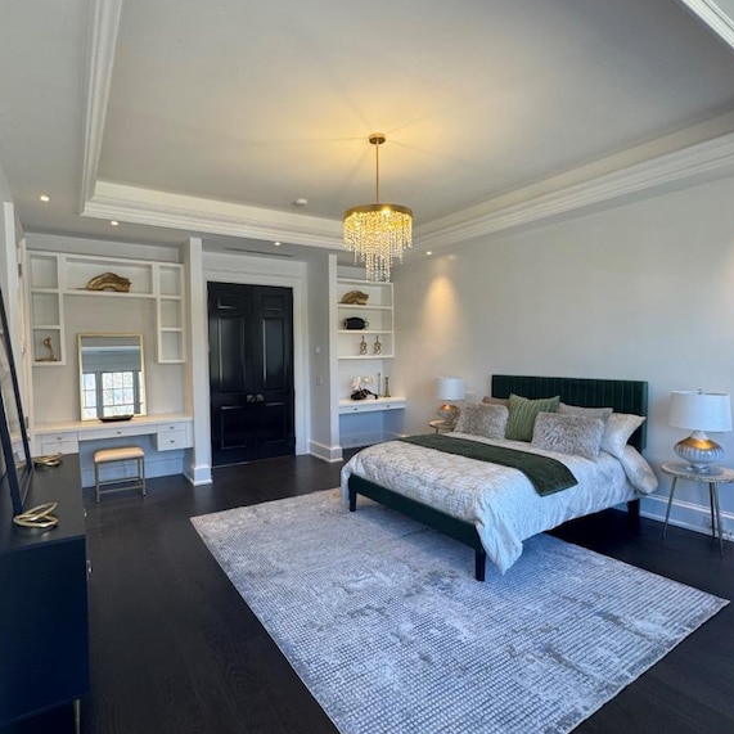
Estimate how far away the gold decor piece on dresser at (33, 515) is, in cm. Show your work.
Edge pixels: (13, 522), (57, 514)
True span ≈ 17.8 cm
Span in pixels = sqrt((57 - 13)^2 + (522 - 514)^2) = 45 px
Focal length ≈ 450 px
Depth = focal length * true span / span in pixels = 450 * 17.8 / 45 = 178.0 cm
